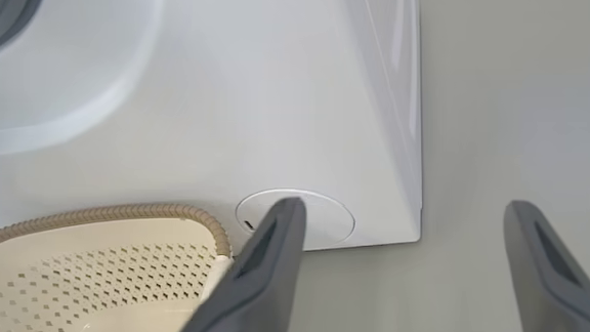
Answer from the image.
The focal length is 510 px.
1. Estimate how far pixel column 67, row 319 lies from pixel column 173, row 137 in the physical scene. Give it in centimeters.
29.3 centimeters
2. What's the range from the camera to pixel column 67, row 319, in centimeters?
57.4 centimeters
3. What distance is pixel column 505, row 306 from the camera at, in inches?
16.5 inches
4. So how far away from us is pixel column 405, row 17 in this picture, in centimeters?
51.2 centimeters
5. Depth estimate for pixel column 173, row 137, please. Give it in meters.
0.391 meters
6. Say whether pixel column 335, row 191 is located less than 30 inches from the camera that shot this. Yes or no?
yes
